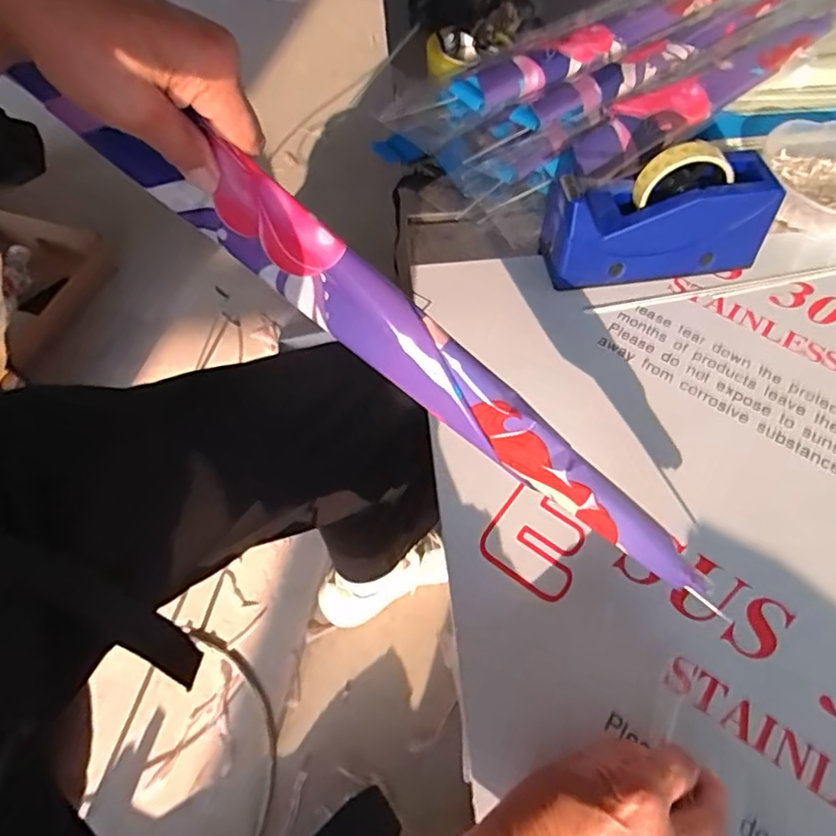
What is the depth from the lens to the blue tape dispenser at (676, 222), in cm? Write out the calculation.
Opposite edges: (539, 241), (783, 201)
Physical span across the line of sight ≈ 22.7 cm
Apparent span = sqrt((783 - 539)^2 + (241 - 201)^2) = 247 px
Focal length ≈ 590 px
Depth = focal length * physical span / apparent span = 590 * 22.7 / 247 = 54.2 cm
